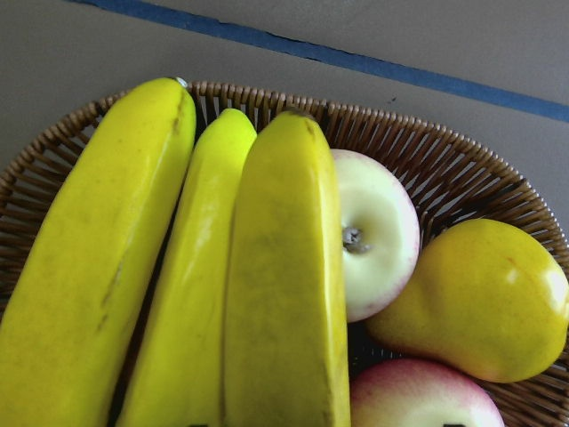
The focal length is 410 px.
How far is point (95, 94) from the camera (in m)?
0.23
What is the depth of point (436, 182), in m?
0.23
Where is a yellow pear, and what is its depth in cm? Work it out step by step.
Location: (471, 299)
Endpoints: (455, 367), (504, 223)
Size in the image = sqrt((504 - 455)^2 + (367 - 223)^2) = 152 px
True size: about 7.1 cm
Distance = focal length * true size / size in the image = 410 * 7.1 / 152 = 19.2 cm
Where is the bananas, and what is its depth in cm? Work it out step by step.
Location: (276, 285)
Endpoints: (226, 273), (341, 268)
Size in the image = sqrt((341 - 226)^2 + (273 - 268)^2) = 115 px
True size: about 3.9 cm
Distance = focal length * true size / size in the image = 410 * 3.9 / 115 = 13.9 cm
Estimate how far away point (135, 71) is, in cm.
23.7
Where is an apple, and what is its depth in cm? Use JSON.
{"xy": [378, 230], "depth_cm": 16.8}
